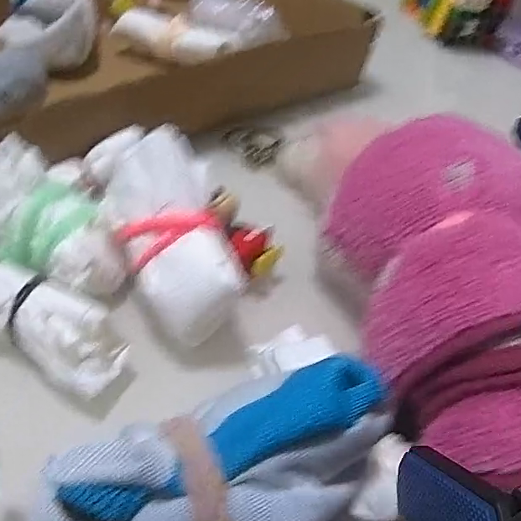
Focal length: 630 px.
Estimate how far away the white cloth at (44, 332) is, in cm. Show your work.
Actual size ≈ 2.5 cm
Endpoints: (28, 357), (71, 292)
Size in pixels = sqrt((71 - 28)^2 + (357 - 292)^2) = 78 px
Distance from the camera = focal length * actual size / size in pixels = 630 * 2.5 / 78 = 20.2 cm
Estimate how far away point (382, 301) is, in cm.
16.5
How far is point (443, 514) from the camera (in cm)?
11.2
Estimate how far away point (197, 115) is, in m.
0.28
